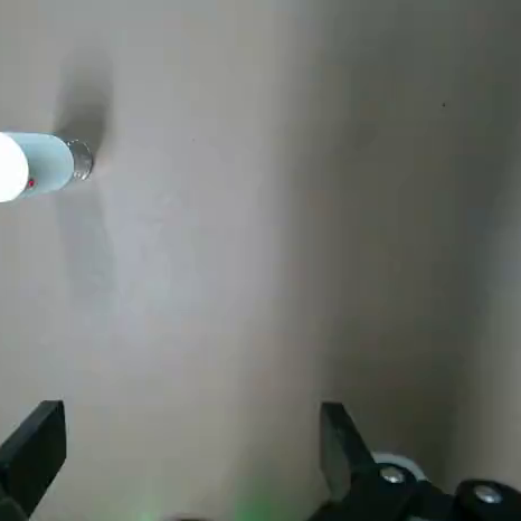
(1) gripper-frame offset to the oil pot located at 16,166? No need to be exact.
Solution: 17 cm to the left, 11 cm up and 23 cm forward in the gripper frame.
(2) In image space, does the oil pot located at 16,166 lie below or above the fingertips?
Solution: In the picture, the oil pot located at 16,166 is above the fingertips.
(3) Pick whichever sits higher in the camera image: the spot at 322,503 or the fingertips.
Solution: In the camera image, the fingertips appear higher than the spot at 322,503.
